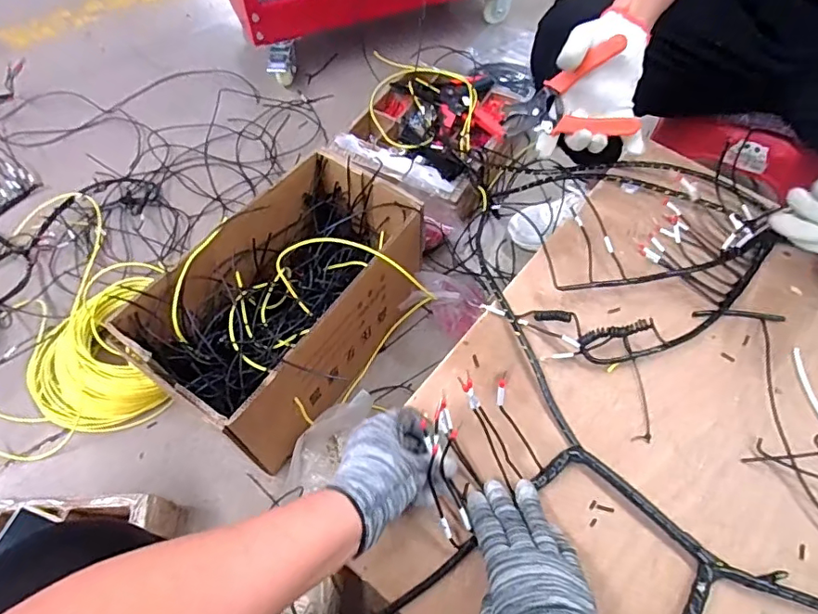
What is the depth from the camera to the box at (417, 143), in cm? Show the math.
Edge pixels: (333, 141), (523, 141)
Real size across the line of sight ≈ 38.3 cm
Apparent size = 523 − 333 = 190 px
Focal length ≈ 530 px
Depth = focal length × real size / apparent size = 530 × 38.3 / 190 = 106.8 cm
